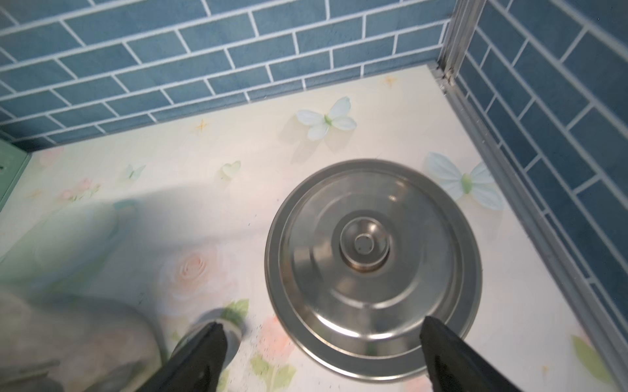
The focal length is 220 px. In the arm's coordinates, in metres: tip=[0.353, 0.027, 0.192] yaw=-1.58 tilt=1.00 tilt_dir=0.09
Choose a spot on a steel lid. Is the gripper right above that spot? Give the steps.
Steel lid: pixel (374, 255)
Where the gripper would land: (341, 336)
Error right in the picture ≈ 0.043 m
Error up in the picture ≈ 0.081 m
Picture right, in the arm's axes = (cos(yaw), sin(yaw)) = (cos(-1.58), sin(-1.58)) = (-0.009, -1.000)
Picture up, in the arm's axes = (-sin(yaw), cos(yaw)) = (1.000, -0.009)
Move = error right * picture right + error up * picture up = 0.043 * (-0.009, -1.000) + 0.081 * (1.000, -0.009) = (0.081, -0.044) m
Goal = tip + move = (0.353, 0.027) + (0.081, -0.044) = (0.434, -0.017) m
Length of the move = sqrt(0.081^2 + (-0.044)^2) = 0.092 m
Lined up (within 0.02 m)? 0.092 >= 0.02, so no
